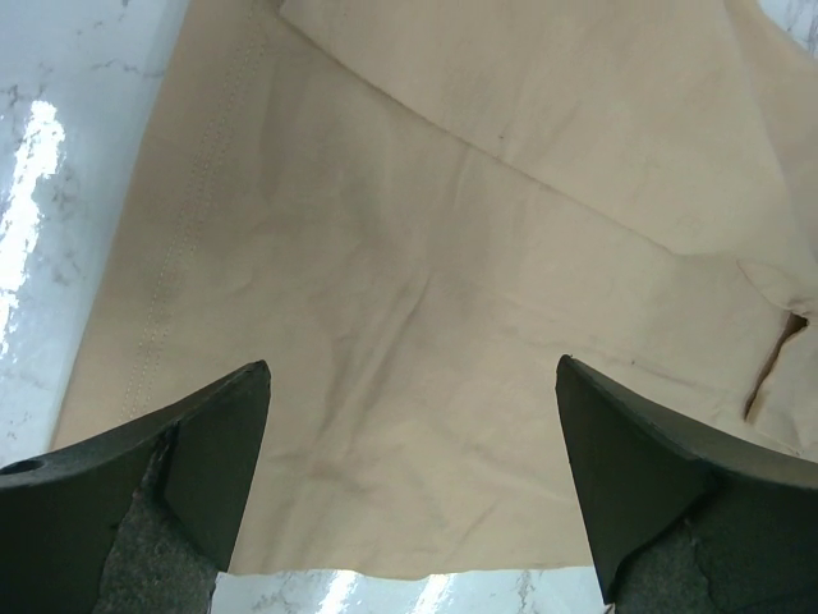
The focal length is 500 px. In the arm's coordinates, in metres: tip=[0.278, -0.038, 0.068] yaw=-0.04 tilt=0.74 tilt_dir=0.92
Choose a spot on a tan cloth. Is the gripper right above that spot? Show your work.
Tan cloth: at (330, 223)
Spot straight below the gripper: (343, 317)
Offset right in the image ≈ -0.004 m
Offset up in the image ≈ 0.037 m
Image right, in the arm's axes = (cos(yaw), sin(yaw)) = (cos(-0.04), sin(-0.04)) = (0.999, -0.040)
Image up, in the arm's axes = (-sin(yaw), cos(yaw)) = (0.040, 0.999)
Move = offset right * image right + offset up * image up = -0.004 * (0.999, -0.040) + 0.037 * (0.040, 0.999) = (-0.003, 0.037) m
New position = tip + move = (0.278, -0.038) + (-0.003, 0.037) = (0.275, -0.001) m
Length of the move = sqrt((-0.003)^2 + 0.037^2) = 0.037 m
Lined up (within 0.02 m)? 0.037 >= 0.02, so no
